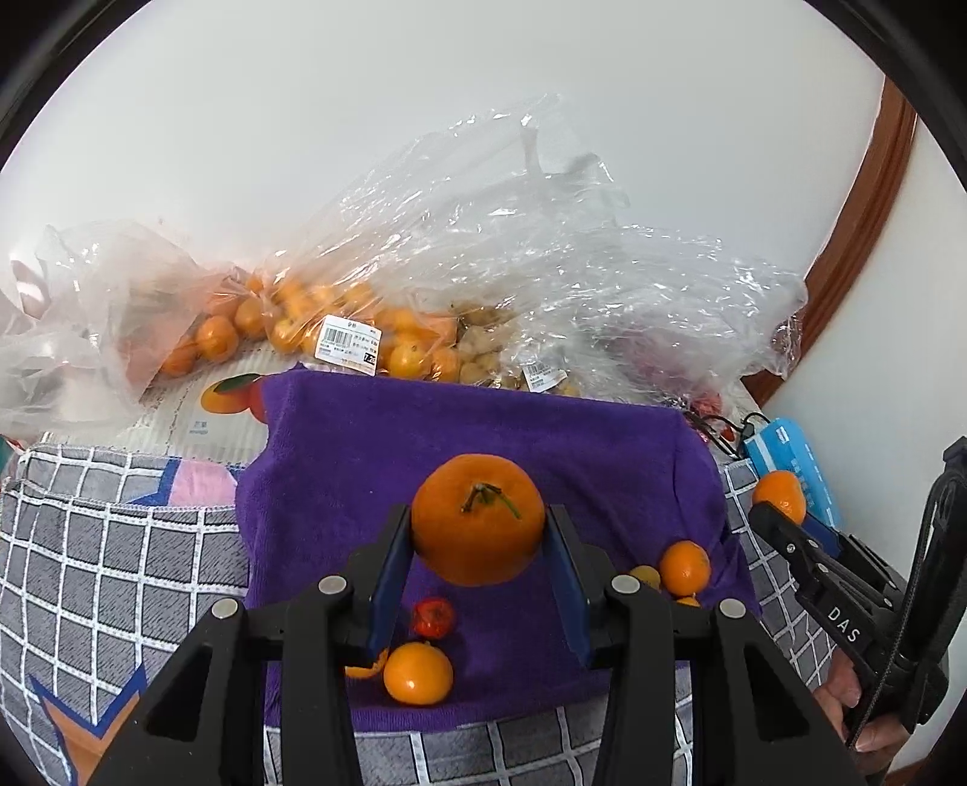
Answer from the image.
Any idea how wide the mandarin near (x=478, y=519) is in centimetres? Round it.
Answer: 4 cm
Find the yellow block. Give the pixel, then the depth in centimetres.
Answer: not visible
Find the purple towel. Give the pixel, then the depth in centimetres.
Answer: (x=460, y=424), 27 cm
